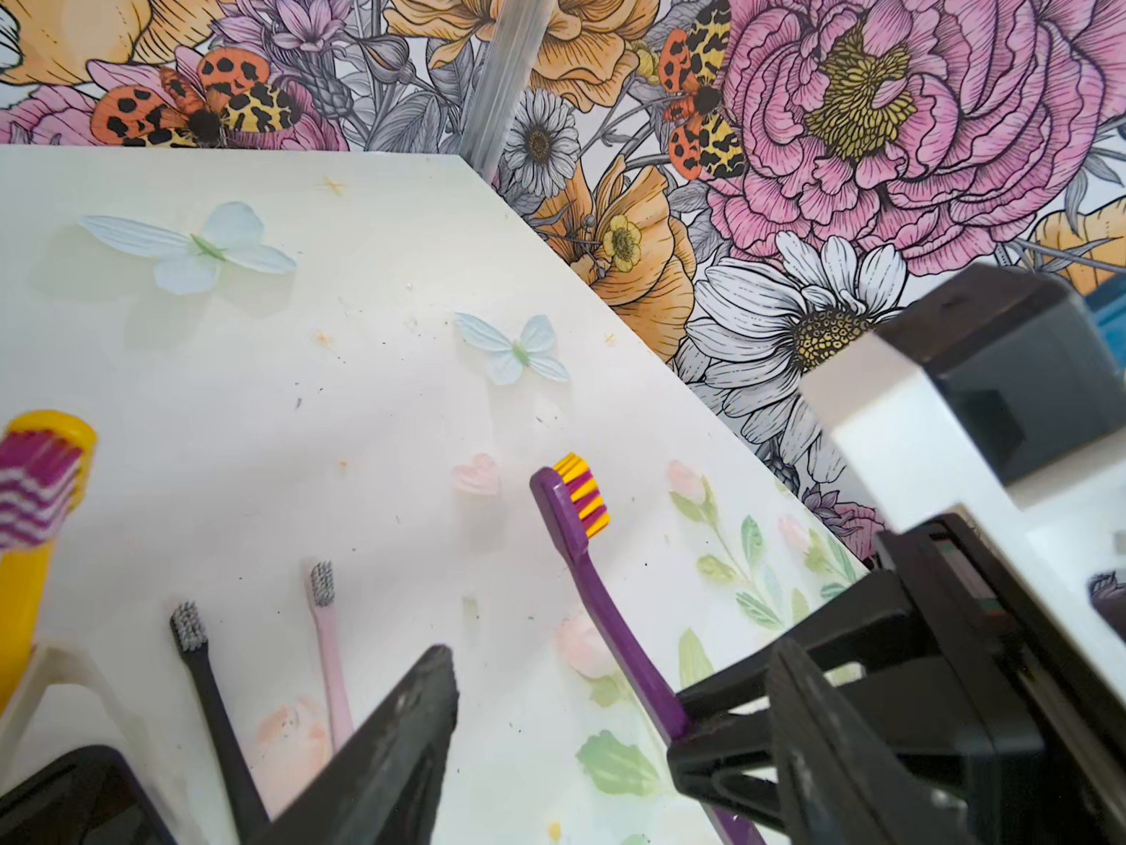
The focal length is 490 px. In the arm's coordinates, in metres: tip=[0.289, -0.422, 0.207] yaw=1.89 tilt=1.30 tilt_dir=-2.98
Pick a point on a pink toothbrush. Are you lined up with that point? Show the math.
Pink toothbrush: at (321, 579)
Where the gripper would land, going straight down: (395, 818)
Offset right in the picture: about -0.067 m
Offset up in the picture: about 0.091 m
Picture right, in the arm's axes = (cos(yaw), sin(yaw)) = (cos(1.89), sin(1.89)) = (-0.314, 0.949)
Picture up, in the arm's axes = (-sin(yaw), cos(yaw)) = (-0.949, -0.314)
Move = offset right * picture right + offset up * picture up = -0.067 * (-0.314, 0.949) + 0.091 * (-0.949, -0.314) = (-0.065, -0.092) m
New position = tip + move = (0.289, -0.422) + (-0.065, -0.092) = (0.224, -0.514) m
Length of the move = sqrt((-0.065)^2 + (-0.092)^2) = 0.113 m
Lined up (within 0.02 m)? 0.113 >= 0.02, so no
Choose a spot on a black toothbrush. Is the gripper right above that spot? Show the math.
Black toothbrush: at (191, 638)
Where the gripper would land, going straight down: (395, 818)
Offset right in the picture: about -0.107 m
Offset up in the picture: about 0.053 m
Picture right, in the arm's axes = (cos(yaw), sin(yaw)) = (cos(1.89), sin(1.89)) = (-0.314, 0.949)
Picture up, in the arm's axes = (-sin(yaw), cos(yaw)) = (-0.949, -0.314)
Move = offset right * picture right + offset up * picture up = -0.107 * (-0.314, 0.949) + 0.053 * (-0.949, -0.314) = (-0.017, -0.118) m
New position = tip + move = (0.289, -0.422) + (-0.017, -0.118) = (0.272, -0.540) m
Length of the move = sqrt((-0.017)^2 + (-0.118)^2) = 0.119 m
Lined up (within 0.02 m)? 0.119 >= 0.02, so no
